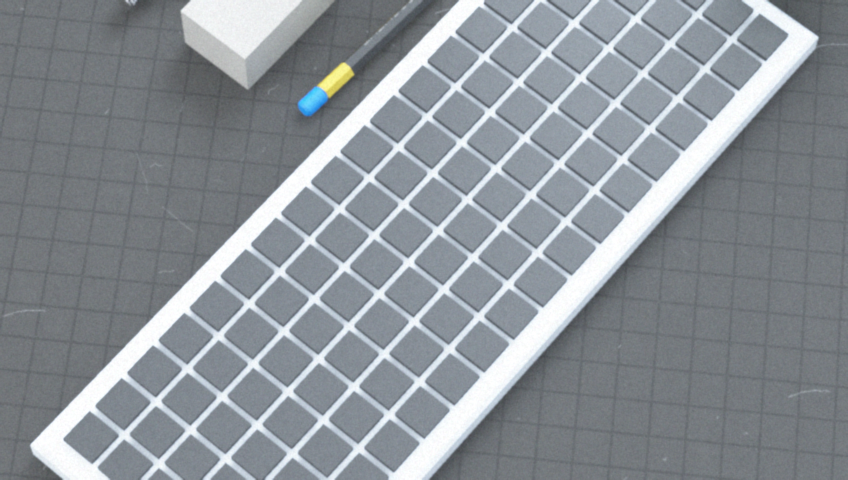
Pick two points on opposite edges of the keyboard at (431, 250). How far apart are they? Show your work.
True size: about 13.2 cm
Endpoints: (321, 144), (539, 355)
Size in the image = sqrt((539 - 321)^2 + (355 - 144)^2) = 303 px
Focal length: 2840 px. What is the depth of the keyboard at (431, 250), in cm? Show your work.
Depth = focal length * true size / size in the image = 2840 * 13.2 / 303 = 123.7 cm
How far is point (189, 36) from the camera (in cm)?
123.4
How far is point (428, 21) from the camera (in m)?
1.248
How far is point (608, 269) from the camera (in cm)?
118.5
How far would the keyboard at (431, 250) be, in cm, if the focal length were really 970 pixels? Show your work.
Depth = focal length * true size / size in the image = 970 * 13.2 / 303 = 42.3 cm
